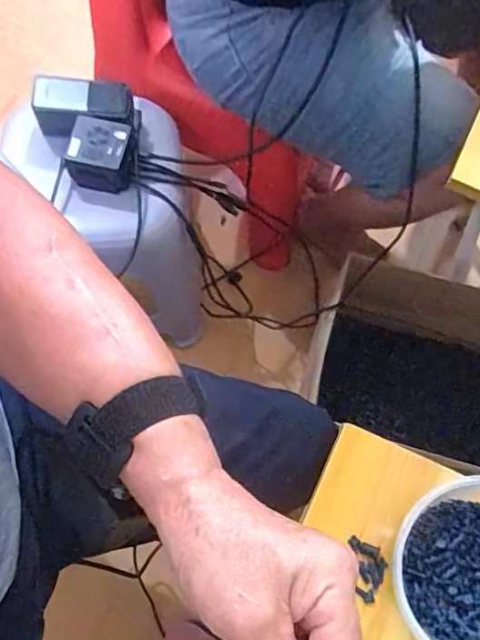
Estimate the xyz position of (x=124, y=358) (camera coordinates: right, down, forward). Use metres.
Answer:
(-0.057, 0.021, 0.259)

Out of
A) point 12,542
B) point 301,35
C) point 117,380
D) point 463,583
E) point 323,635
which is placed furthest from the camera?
point 301,35

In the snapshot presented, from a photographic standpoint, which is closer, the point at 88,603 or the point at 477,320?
the point at 88,603

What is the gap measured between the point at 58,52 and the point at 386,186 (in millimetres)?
1247

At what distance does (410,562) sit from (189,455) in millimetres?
244

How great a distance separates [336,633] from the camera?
0.642 feet

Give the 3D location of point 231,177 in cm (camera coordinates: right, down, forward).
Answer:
(-1.5, -22.6, 98.3)

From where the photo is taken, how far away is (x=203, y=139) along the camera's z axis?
961mm

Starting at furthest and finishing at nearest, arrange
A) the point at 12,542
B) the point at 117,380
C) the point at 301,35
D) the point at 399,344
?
the point at 399,344 > the point at 301,35 > the point at 12,542 > the point at 117,380

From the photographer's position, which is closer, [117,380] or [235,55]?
[117,380]

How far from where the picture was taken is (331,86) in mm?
756

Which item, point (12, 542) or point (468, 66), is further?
point (468, 66)

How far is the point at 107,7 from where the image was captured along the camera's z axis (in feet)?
3.141

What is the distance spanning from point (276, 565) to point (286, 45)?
714mm

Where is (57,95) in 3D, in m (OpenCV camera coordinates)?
(-0.261, -0.302, 0.844)

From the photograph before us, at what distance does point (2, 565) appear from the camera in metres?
0.311

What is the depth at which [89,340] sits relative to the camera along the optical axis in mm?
259

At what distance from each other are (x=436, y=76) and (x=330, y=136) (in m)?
0.141

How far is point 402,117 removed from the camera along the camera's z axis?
0.756 metres

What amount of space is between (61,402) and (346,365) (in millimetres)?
910

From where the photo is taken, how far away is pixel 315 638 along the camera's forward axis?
0.199 meters

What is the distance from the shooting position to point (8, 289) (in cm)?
26.4

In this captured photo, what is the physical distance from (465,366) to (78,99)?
0.785 metres
